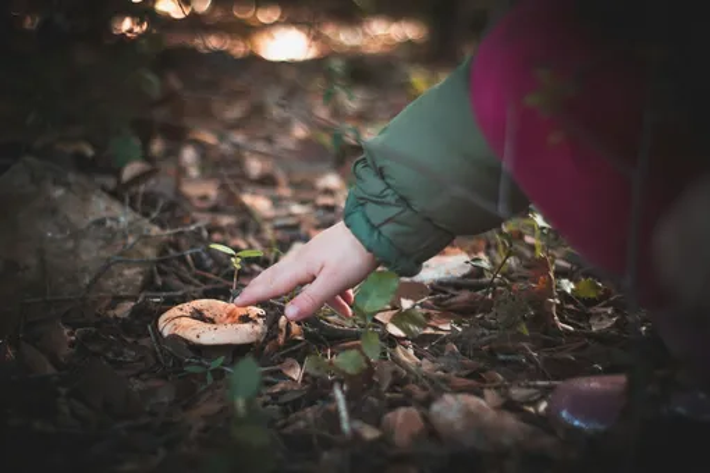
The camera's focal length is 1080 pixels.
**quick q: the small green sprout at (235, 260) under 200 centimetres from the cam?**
Yes

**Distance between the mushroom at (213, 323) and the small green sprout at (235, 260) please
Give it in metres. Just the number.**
0.056

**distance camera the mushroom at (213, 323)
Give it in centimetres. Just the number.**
84.1

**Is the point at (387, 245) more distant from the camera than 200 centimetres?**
No

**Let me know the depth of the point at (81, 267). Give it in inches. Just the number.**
36.8

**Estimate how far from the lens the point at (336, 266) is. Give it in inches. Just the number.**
31.9

